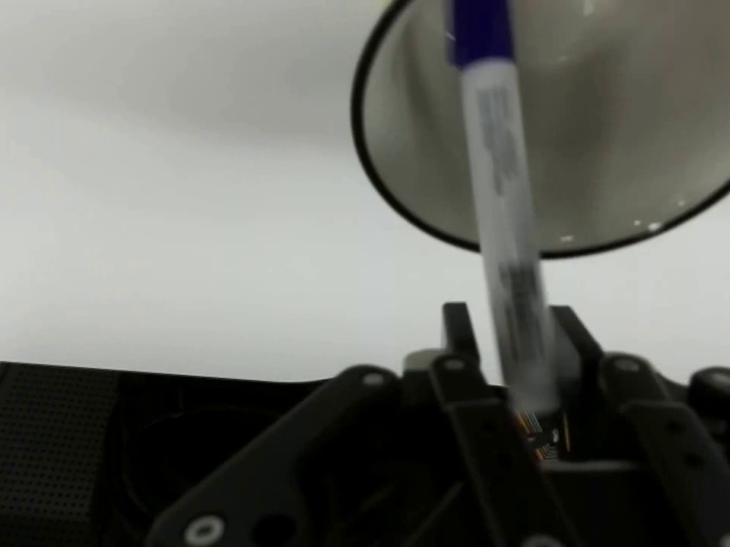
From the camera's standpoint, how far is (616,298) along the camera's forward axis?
343mm

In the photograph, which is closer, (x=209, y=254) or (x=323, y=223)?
(x=323, y=223)

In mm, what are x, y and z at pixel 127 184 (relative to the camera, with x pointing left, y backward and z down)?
(121, -298, -46)

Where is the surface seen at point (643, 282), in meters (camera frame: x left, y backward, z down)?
(-0.168, -0.325, 0.006)

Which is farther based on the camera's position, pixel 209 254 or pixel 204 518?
pixel 209 254

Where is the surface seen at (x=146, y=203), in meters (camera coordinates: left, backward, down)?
(0.116, -0.309, -0.038)

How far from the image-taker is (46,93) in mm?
251

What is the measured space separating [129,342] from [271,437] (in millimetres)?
411

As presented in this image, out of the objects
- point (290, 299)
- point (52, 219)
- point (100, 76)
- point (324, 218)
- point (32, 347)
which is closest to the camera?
point (100, 76)

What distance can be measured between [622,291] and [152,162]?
276 millimetres

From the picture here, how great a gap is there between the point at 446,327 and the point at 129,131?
0.19 metres

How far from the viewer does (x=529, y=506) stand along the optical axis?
0.07m

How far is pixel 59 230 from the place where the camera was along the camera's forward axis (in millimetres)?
340

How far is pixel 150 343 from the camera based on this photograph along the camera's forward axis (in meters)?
0.47

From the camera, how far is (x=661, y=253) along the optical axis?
11.75 inches

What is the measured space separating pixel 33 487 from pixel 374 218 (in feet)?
2.38

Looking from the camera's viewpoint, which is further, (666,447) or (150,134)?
(150,134)

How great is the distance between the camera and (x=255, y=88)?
0.23 meters

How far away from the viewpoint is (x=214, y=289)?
0.38 m

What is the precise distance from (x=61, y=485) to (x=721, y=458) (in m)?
0.87

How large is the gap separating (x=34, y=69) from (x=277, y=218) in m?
0.12

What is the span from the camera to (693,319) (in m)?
0.36

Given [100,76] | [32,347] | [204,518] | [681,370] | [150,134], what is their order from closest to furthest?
[204,518], [100,76], [150,134], [681,370], [32,347]
